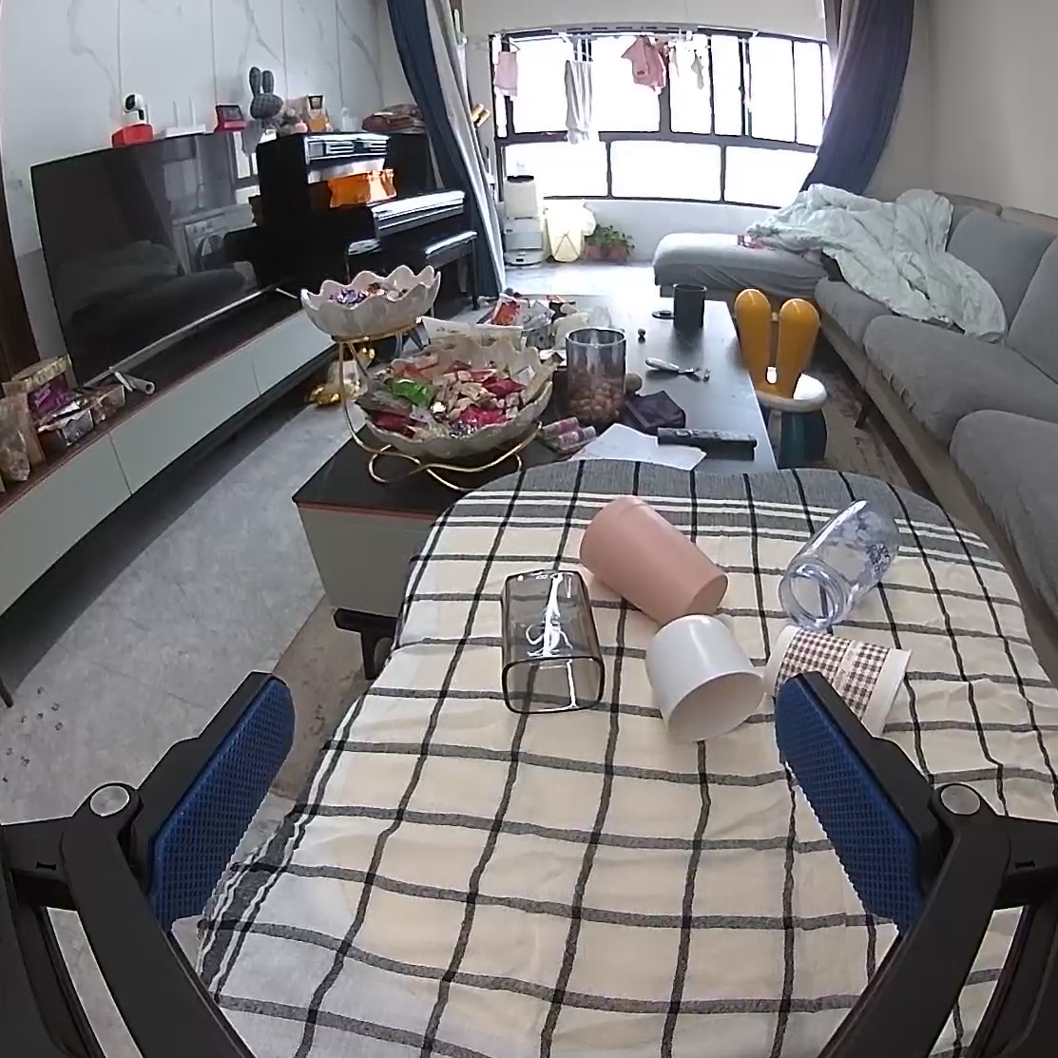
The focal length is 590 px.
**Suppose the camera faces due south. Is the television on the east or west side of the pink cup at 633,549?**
east

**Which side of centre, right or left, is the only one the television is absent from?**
right

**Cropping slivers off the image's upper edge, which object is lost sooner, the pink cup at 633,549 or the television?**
the television

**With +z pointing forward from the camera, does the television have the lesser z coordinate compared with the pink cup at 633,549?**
no

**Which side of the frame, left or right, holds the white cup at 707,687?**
right

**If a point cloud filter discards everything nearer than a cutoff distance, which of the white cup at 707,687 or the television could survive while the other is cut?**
the television

